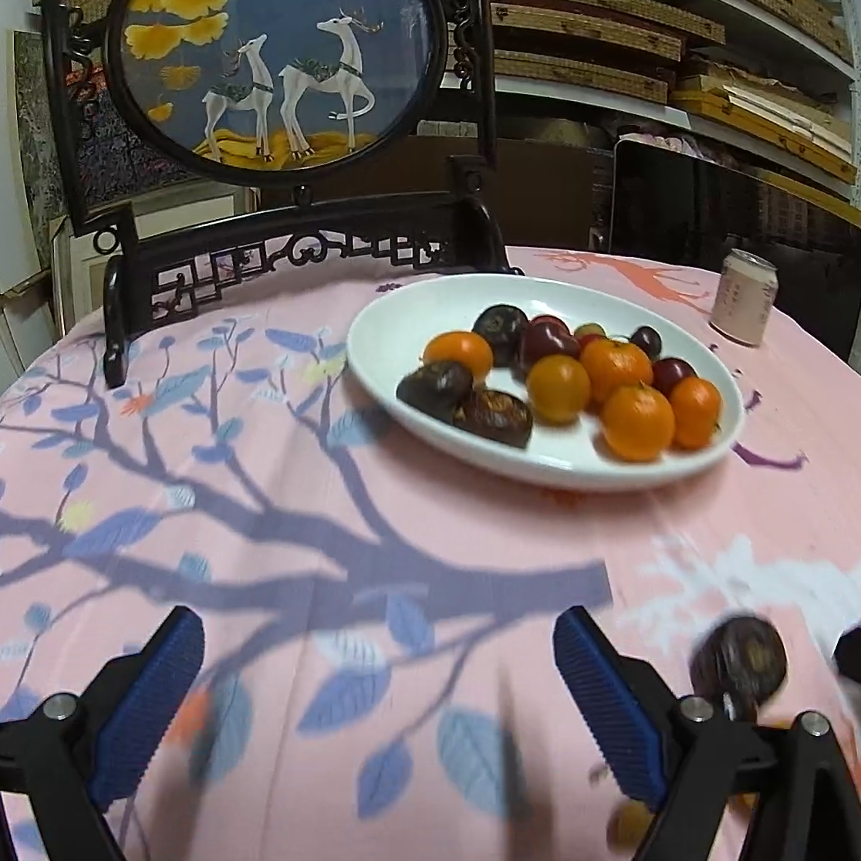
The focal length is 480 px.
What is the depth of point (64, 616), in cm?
17.4
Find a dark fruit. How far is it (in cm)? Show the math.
Position in the image: (434, 387)
Endpoints: (413, 372), (461, 400)
Span in the image = sqrt((461 - 413)^2 + (400 - 372)^2) = 56 px
Actual span ≈ 2.8 cm
Depth = focal length * actual span / span in the image = 480 * 2.8 / 56 = 24.0 cm
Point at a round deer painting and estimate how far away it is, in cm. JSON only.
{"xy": [237, 99], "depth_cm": 28.7}
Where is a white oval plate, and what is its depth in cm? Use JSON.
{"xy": [386, 339], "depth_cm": 30.7}
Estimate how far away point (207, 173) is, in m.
0.316
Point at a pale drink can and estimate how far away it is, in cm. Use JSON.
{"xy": [747, 293], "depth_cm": 33.4}
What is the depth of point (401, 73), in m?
0.321
